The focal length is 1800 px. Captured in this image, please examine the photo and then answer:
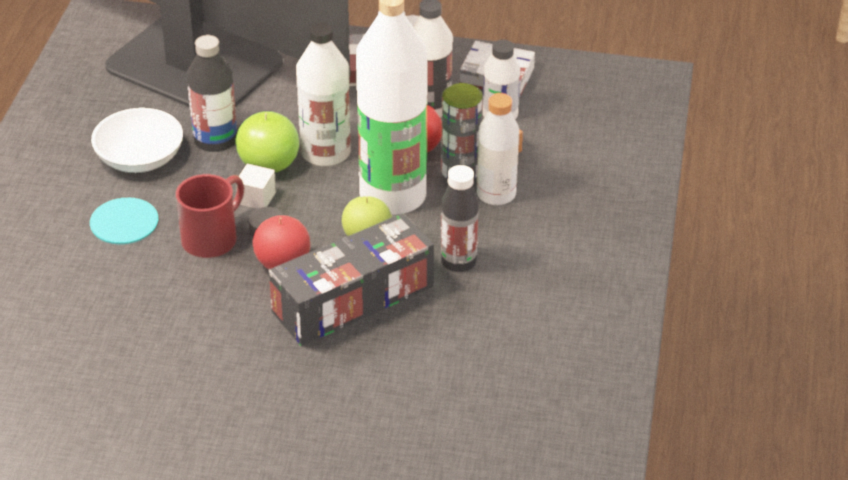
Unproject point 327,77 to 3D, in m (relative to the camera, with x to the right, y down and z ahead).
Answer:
(-0.126, -0.213, 2.357)

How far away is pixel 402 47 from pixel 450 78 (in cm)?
29.8

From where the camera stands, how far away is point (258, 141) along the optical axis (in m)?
2.386

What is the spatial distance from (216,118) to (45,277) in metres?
0.328

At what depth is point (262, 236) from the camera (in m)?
2.257

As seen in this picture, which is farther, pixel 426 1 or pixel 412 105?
pixel 426 1

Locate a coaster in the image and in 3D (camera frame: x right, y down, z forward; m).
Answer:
(124,221), at (-0.392, -0.024, 2.357)

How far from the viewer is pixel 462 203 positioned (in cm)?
222.3

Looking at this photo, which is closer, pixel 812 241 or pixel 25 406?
pixel 25 406

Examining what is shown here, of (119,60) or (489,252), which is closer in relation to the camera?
(489,252)

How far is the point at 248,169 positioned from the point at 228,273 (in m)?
0.166

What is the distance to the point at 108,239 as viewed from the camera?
2331 mm

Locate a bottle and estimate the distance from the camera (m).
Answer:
(212, 98), 2.410 m

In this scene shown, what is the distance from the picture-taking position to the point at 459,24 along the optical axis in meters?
4.168

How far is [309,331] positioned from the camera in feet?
7.172

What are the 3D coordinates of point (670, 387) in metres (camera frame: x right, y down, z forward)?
(0.454, 0.271, 3.313)

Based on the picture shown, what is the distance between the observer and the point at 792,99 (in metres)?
3.963

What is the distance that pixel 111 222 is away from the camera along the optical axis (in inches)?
92.74

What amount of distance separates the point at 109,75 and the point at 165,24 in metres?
0.120
